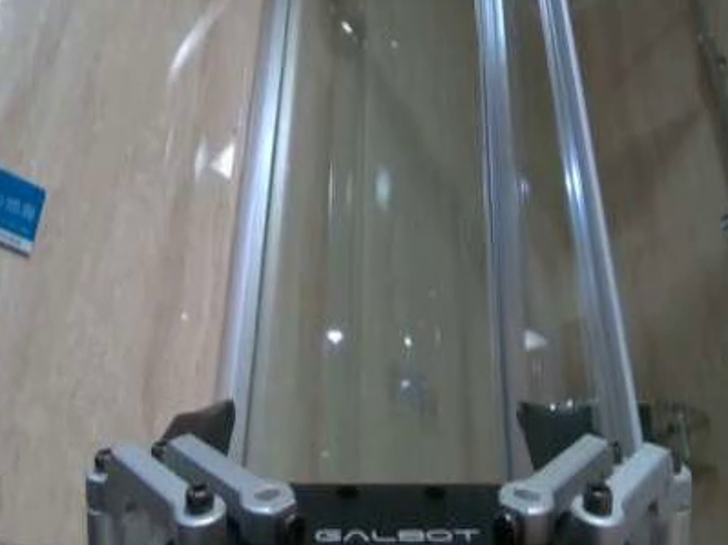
The photo places pixel [727, 482] at a depth of 105.6 centimetres.
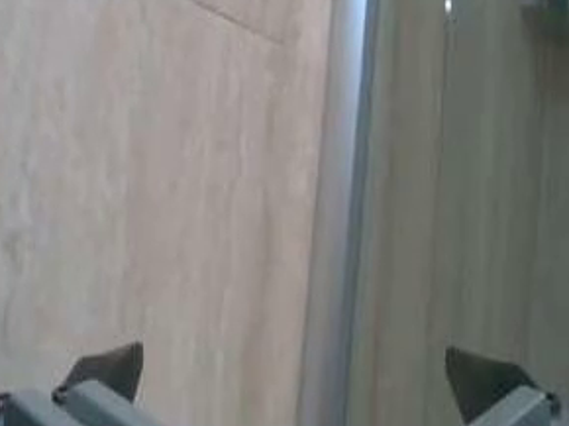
The photo places pixel [116, 57] at a depth of 46.5 centimetres.
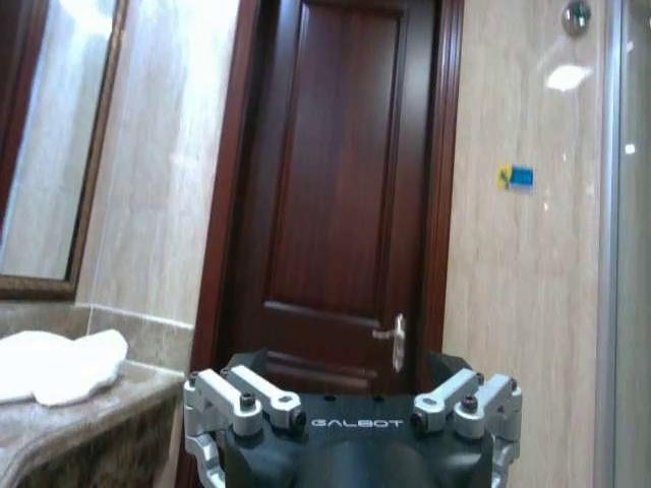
The photo places pixel [607, 325] at a depth of 102.0 centimetres.
